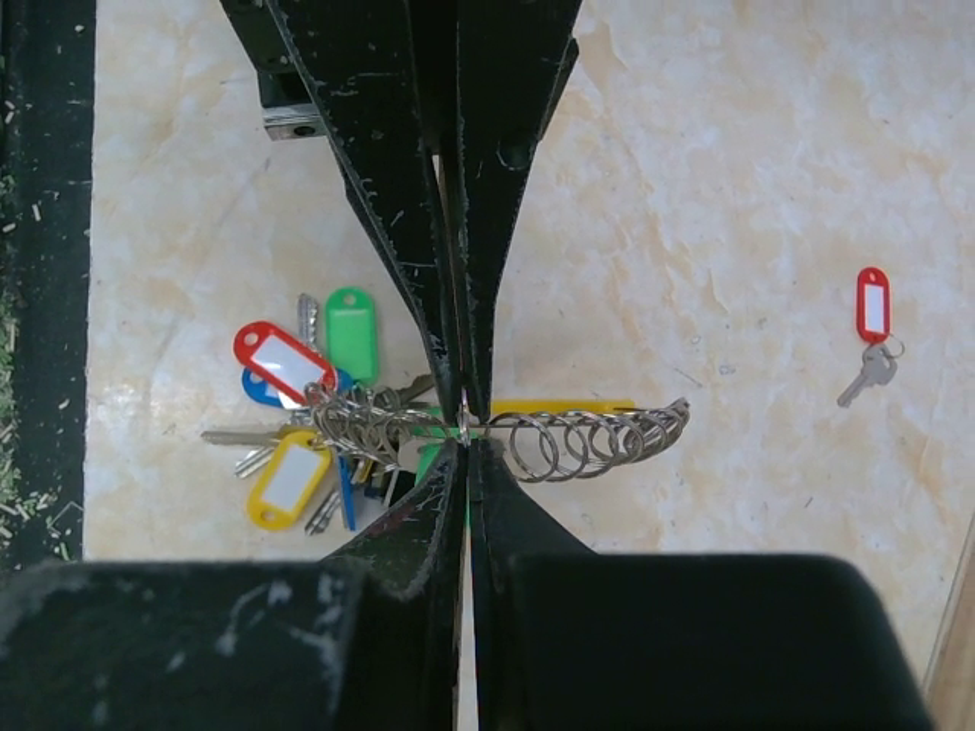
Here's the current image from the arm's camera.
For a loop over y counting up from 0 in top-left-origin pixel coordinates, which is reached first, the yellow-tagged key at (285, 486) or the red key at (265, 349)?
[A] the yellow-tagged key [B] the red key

[B] the red key

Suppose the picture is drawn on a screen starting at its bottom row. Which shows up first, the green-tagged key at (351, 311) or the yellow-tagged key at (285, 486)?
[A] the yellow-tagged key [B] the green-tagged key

[A] the yellow-tagged key

